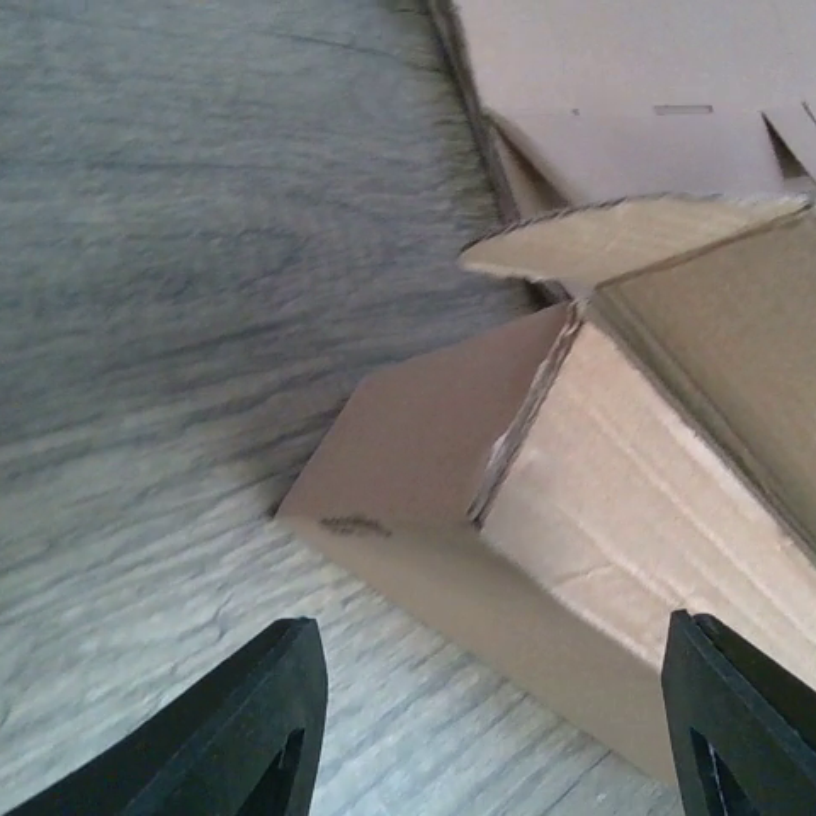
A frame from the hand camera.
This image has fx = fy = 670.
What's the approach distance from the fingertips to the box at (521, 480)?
28 millimeters.

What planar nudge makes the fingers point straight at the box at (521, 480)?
Right 4 millimeters; up 13 millimeters.

